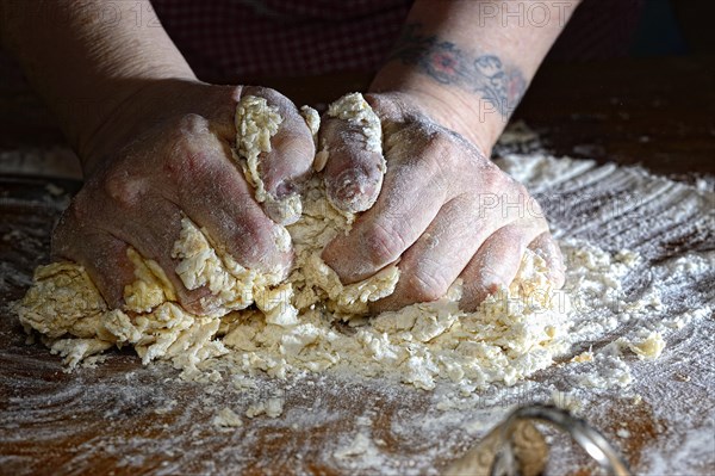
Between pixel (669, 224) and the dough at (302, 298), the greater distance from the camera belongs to pixel (669, 224).
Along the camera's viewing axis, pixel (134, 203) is 589 mm out.
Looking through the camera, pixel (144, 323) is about 580 mm away.
